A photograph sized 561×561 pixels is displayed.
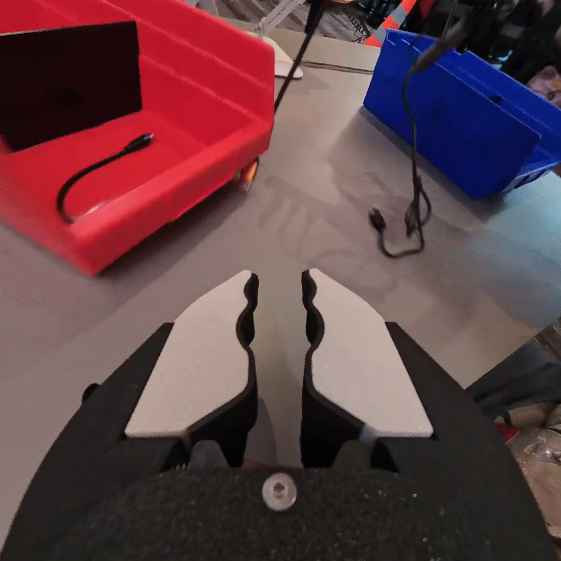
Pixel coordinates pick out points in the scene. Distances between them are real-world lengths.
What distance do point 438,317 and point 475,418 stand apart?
9.06 inches

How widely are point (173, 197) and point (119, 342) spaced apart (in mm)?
102

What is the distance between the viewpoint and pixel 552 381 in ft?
1.16

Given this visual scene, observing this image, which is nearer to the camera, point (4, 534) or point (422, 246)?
point (4, 534)

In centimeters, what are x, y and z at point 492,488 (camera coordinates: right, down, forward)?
(4.0, 3.9, 5.1)

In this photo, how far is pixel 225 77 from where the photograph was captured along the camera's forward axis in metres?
0.26

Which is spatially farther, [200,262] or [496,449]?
[200,262]

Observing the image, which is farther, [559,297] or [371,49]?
[371,49]

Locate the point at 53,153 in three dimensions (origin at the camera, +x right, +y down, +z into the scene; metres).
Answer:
(-0.196, -0.109, 0.254)

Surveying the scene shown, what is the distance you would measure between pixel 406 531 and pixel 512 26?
4161 mm

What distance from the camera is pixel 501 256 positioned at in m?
0.36

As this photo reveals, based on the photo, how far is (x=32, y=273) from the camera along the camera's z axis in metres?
0.19

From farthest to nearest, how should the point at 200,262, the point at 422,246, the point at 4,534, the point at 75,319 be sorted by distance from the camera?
the point at 422,246, the point at 200,262, the point at 75,319, the point at 4,534

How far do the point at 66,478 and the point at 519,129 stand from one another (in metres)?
0.50

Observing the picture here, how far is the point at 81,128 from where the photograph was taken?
27.6 cm

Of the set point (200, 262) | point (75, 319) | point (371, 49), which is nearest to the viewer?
point (75, 319)

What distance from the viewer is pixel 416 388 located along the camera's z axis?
7.0 centimetres

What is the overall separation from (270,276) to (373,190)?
0.21 metres

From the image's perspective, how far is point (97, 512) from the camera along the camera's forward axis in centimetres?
4.5

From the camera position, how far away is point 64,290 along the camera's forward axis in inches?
7.48

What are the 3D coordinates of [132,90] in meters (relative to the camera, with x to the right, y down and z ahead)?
(-0.148, -0.189, 0.296)

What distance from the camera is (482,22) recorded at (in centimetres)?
242.8

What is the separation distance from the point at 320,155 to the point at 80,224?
1.013 ft
